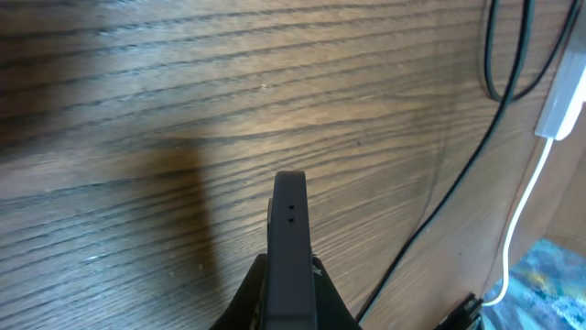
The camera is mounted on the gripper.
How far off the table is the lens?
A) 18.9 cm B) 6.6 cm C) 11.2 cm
C
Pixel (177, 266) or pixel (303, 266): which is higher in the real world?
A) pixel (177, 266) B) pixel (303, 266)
B
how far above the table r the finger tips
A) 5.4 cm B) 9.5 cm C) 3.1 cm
A
